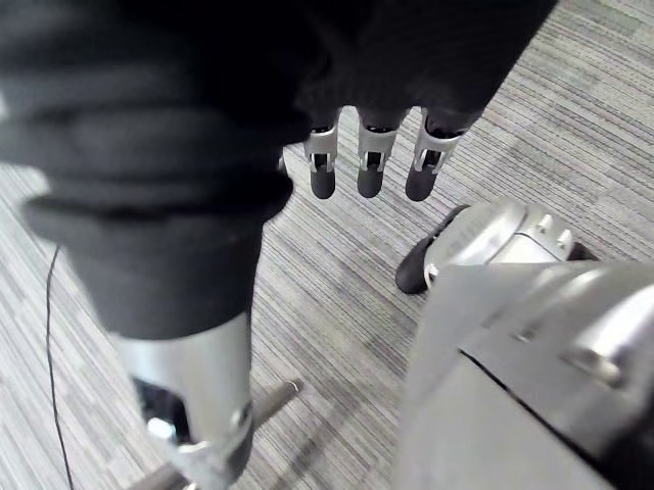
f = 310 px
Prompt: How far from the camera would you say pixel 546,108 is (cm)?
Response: about 52 centimeters

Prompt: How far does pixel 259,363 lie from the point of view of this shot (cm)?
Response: about 64 centimeters

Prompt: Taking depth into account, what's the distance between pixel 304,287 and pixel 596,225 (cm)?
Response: about 50 centimeters

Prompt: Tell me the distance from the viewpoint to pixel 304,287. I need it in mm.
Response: about 618 millimeters

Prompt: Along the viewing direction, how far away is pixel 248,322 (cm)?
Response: about 7 centimeters

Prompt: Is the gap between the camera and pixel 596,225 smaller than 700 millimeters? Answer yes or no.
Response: yes

